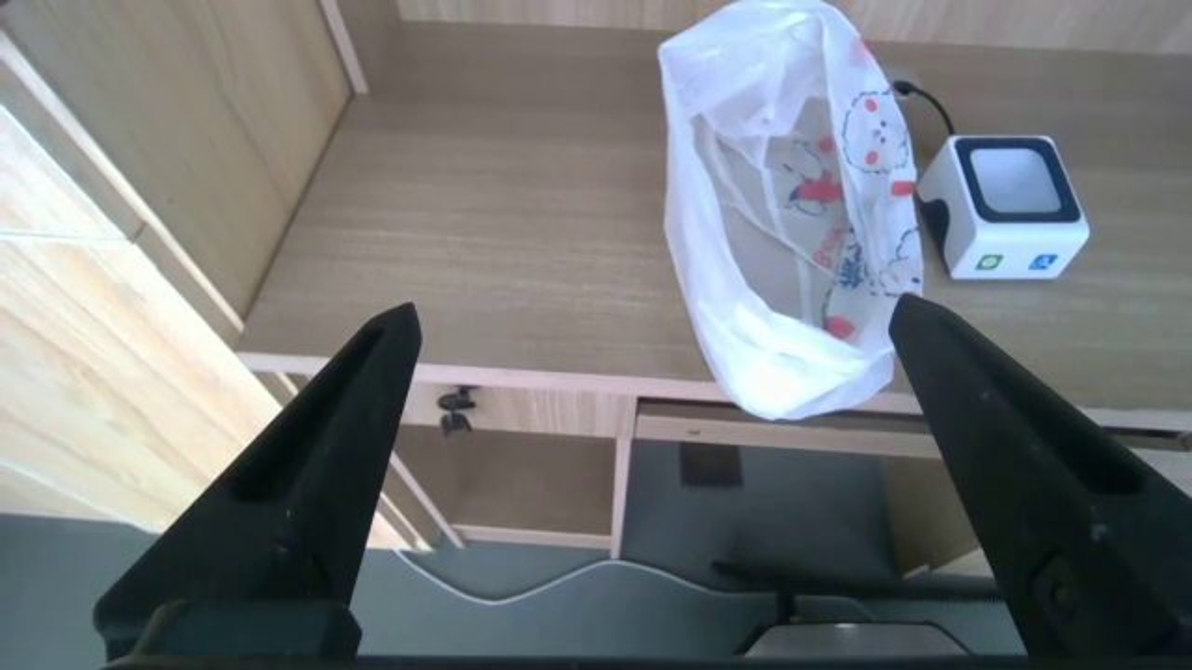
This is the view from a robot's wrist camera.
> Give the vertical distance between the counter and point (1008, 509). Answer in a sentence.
Its height is 32.2 centimetres.
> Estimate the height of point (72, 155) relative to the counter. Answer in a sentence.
Its height is 17.2 centimetres.
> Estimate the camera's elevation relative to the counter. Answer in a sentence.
The camera is at 41.2 centimetres.
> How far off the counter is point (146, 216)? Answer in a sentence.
Its height is 11.6 centimetres.
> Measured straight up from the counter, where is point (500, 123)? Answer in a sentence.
Its height is 0.0 centimetres.
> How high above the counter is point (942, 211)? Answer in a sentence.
Its height is 2.8 centimetres.
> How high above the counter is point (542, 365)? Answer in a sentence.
Its height is 0.0 centimetres.
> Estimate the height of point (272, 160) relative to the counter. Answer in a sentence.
Its height is 5.1 centimetres.
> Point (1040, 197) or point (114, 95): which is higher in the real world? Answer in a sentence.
It's point (114, 95).
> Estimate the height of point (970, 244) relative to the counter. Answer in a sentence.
It's 4.1 centimetres up.
